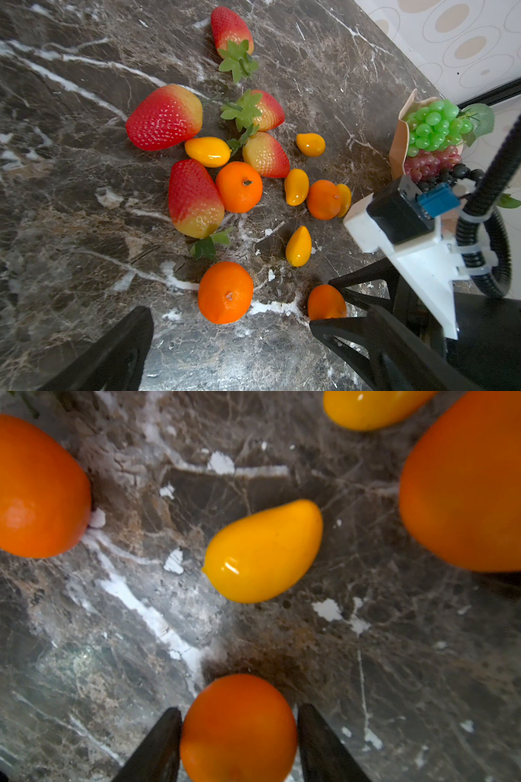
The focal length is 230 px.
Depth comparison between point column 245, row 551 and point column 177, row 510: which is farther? point column 177, row 510
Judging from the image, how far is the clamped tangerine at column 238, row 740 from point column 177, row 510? ~8.0 cm
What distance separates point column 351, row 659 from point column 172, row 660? ~7.7 cm
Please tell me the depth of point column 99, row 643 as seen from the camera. ~10.7 cm
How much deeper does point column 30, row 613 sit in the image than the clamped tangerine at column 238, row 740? ~3.2 cm
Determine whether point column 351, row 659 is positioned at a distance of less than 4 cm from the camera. no
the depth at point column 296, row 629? ~9.5 cm
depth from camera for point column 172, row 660 ~10.5 cm
